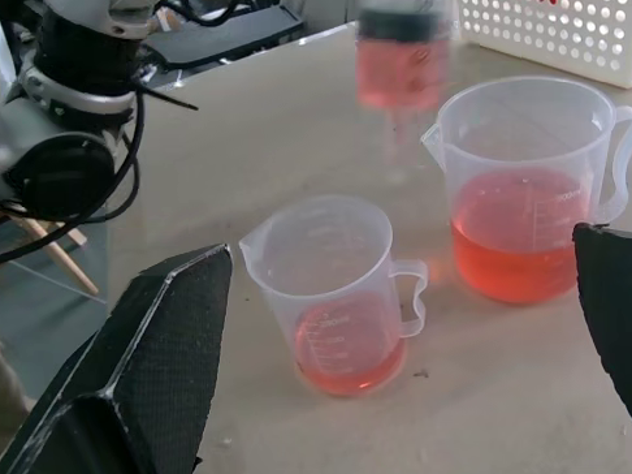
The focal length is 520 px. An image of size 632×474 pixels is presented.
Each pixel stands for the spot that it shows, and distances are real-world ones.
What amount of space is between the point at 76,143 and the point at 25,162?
0.03m

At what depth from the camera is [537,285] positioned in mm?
282

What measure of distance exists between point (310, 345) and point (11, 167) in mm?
213

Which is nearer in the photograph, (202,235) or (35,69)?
(35,69)

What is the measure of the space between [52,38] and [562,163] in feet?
0.94

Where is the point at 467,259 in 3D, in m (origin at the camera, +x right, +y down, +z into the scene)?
(0.091, 0.014, 0.306)

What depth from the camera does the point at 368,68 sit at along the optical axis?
8.39 inches

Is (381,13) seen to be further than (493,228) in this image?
No

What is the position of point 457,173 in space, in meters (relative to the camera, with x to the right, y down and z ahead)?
(0.077, -0.034, 0.275)

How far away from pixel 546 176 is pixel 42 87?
0.29 m

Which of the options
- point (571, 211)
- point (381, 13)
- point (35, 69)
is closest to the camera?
point (381, 13)

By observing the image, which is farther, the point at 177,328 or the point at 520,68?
the point at 520,68

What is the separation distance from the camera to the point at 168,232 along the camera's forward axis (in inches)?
16.88

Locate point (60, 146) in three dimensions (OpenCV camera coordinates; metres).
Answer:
(-0.156, -0.055, 0.321)

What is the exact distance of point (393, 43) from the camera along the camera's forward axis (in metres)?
0.20

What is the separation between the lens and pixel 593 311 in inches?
3.54

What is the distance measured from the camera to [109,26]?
0.970 ft

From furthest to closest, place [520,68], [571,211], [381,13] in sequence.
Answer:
[520,68] → [571,211] → [381,13]

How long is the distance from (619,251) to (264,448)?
23.2 centimetres

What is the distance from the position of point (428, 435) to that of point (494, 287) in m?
0.10

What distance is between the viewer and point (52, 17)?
11.60 inches

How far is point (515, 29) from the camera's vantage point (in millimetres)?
519

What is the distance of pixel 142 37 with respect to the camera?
316 millimetres
